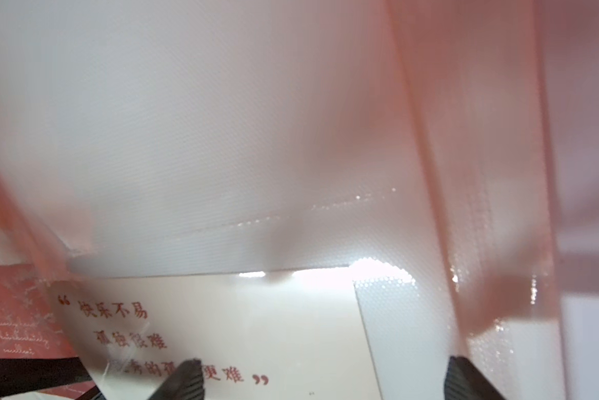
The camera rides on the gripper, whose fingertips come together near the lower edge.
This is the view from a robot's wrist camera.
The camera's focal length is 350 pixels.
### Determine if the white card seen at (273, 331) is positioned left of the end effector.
yes

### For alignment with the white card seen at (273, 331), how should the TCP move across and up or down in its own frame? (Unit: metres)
0.023 m to the left / 0.024 m down

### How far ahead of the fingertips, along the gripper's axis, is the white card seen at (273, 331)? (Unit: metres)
0.037 m

